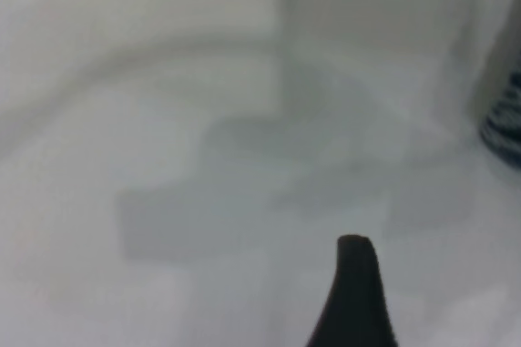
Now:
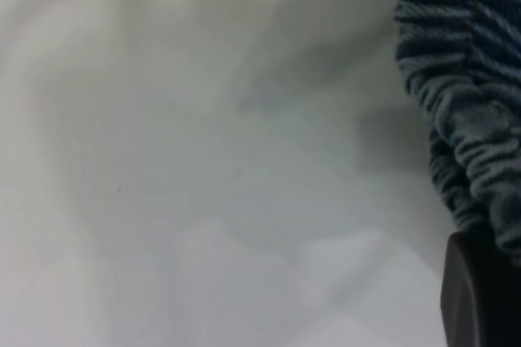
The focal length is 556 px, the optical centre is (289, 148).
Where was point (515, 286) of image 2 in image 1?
on the gripper
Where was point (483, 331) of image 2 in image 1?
on the gripper
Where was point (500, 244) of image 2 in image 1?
on the gripper
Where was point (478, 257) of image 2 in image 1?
on the gripper
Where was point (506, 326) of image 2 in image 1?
on the gripper
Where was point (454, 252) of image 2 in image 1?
on the gripper
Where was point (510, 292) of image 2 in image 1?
on the gripper
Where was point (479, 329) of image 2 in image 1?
on the gripper
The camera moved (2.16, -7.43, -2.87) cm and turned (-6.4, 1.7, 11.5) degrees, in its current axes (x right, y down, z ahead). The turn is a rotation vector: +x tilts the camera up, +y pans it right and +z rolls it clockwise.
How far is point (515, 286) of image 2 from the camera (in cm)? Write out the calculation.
In image 1: it moves with the camera, so can't triangulate
Depth ≈ 10.3 cm
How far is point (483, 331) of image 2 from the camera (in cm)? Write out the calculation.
In image 1: it moves with the camera, so can't triangulate
Depth ≈ 9.0 cm
